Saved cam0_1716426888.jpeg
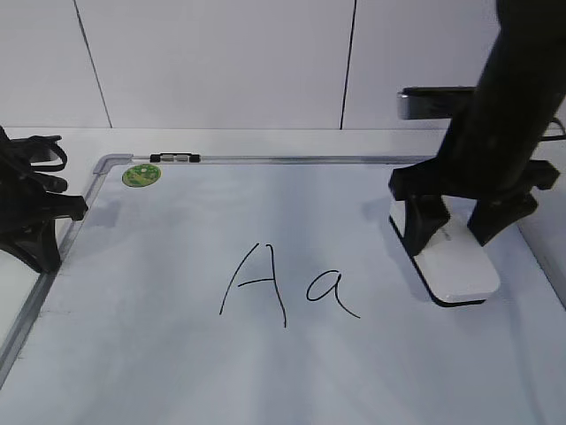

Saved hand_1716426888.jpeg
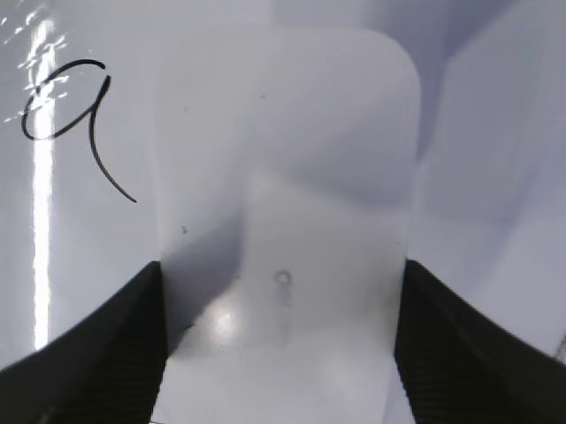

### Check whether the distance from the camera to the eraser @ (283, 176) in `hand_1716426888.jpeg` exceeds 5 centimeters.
Yes.

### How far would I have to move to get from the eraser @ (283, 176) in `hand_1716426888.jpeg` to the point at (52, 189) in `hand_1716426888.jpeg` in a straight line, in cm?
Roughly 16.4 centimeters.

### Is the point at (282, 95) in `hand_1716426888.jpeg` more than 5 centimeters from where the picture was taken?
Yes.

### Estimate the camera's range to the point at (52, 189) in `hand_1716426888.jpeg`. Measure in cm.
Maybe 22.2 centimeters.

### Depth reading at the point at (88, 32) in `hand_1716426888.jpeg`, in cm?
I'd estimate 19.7 centimeters.

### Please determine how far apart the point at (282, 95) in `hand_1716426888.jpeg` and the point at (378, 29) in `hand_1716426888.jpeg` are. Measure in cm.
That's roughly 10.4 centimeters.

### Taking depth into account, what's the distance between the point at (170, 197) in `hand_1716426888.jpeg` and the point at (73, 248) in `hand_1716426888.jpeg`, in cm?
Best guess: 15.1 centimeters.

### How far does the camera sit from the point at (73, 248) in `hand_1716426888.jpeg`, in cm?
The depth is 23.2 centimeters.

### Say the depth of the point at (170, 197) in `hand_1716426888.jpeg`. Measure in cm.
Roughly 10.9 centimeters from the viewpoint.

